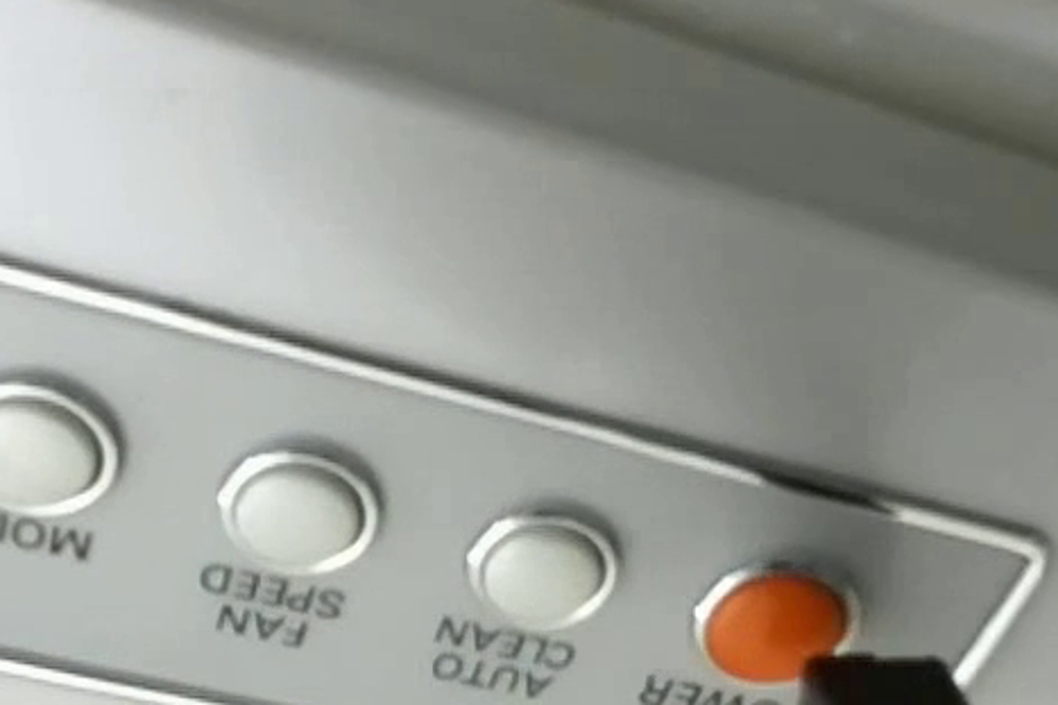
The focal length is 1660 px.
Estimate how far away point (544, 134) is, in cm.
14.2
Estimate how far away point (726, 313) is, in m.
0.154
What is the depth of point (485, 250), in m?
0.148
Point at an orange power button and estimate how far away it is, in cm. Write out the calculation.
Position in the image: (775, 626)
Edges: (694, 626), (852, 626)
Span in pixels = 852 - 694 = 158 px
True span ≈ 1.7 cm
Depth = focal length · true span / span in pixels = 1660 · 1.7 / 158 = 17.9 cm
